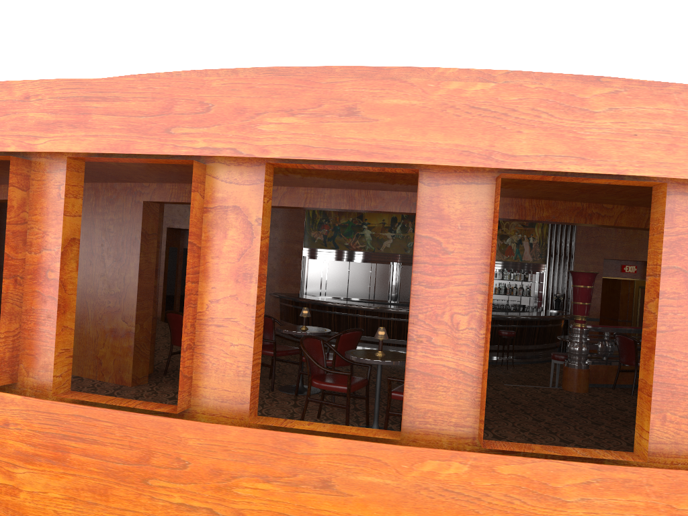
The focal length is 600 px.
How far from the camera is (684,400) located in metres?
3.21

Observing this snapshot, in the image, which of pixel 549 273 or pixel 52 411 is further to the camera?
pixel 549 273

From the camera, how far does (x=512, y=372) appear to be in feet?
38.1

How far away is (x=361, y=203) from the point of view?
584 cm

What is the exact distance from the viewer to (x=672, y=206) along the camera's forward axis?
3206mm

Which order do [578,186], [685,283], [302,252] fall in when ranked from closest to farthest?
[685,283]
[578,186]
[302,252]

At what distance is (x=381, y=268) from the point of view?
15.4m

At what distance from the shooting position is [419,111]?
10.1ft

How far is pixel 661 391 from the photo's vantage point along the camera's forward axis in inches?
127

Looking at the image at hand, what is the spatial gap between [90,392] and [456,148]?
4.87 metres

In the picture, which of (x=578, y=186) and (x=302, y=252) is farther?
(x=302, y=252)

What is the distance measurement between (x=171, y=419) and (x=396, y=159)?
1.88 meters

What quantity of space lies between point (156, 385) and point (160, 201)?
6.76 feet

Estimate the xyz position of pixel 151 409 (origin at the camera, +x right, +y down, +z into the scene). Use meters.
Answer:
(-1.11, 0.82, 3.42)

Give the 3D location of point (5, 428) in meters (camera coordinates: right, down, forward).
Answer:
(-2.05, 0.98, 3.61)

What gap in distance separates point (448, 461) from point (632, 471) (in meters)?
0.92

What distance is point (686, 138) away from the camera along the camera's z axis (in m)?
2.99

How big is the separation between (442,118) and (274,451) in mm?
1972

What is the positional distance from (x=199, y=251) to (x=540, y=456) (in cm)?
224

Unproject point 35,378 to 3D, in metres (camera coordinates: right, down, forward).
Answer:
(-1.98, 0.72, 3.81)

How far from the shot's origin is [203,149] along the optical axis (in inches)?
129

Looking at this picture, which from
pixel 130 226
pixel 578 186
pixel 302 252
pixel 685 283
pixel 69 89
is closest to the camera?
pixel 685 283

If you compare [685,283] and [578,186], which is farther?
[578,186]
